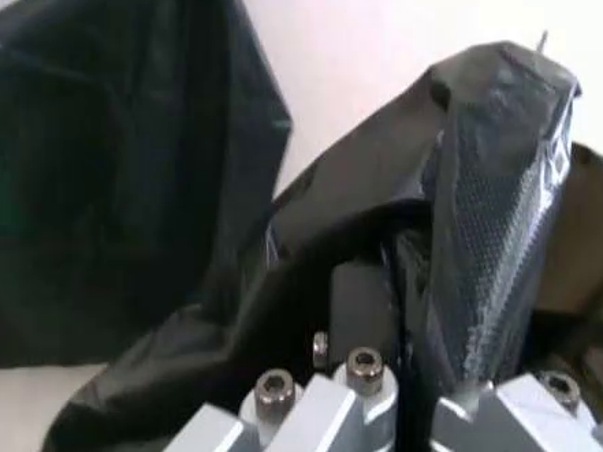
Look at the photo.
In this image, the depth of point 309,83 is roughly 0.563 metres.
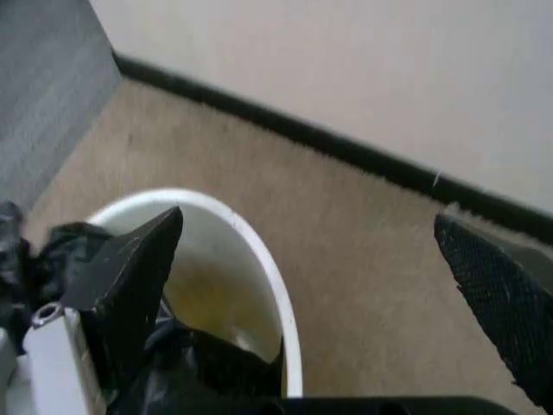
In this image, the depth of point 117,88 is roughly 0.738 metres.
